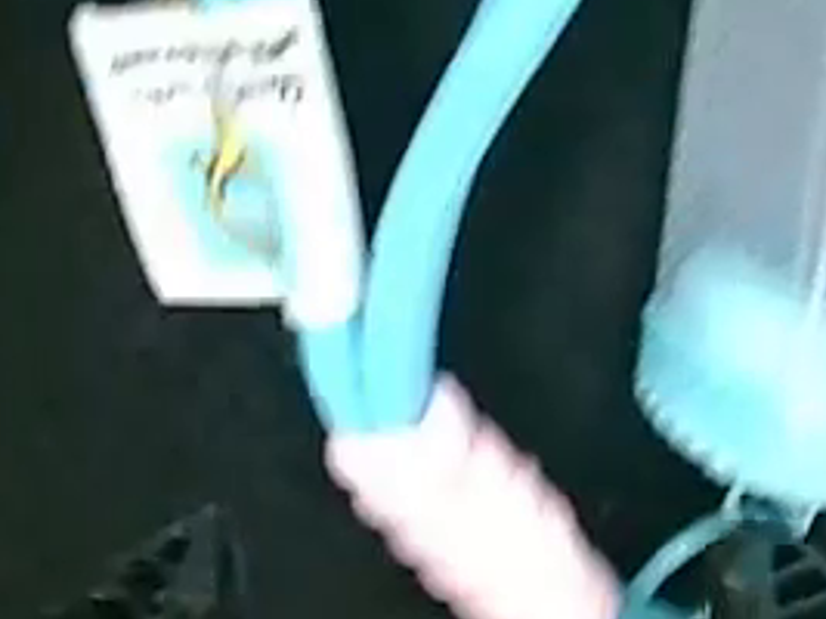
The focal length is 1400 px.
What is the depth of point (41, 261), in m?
0.149
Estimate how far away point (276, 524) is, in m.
0.163
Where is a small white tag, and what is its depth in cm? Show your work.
Pixel: (218, 116)
Edges: (189, 1), (259, 303)
Apparent size = √((259 − 189)² + (303 − 1)²) = 310 px
True size ≈ 3.2 cm
Depth = focal length × true size / apparent size = 1400 × 3.2 / 310 = 14.5 cm
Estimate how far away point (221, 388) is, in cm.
15.5
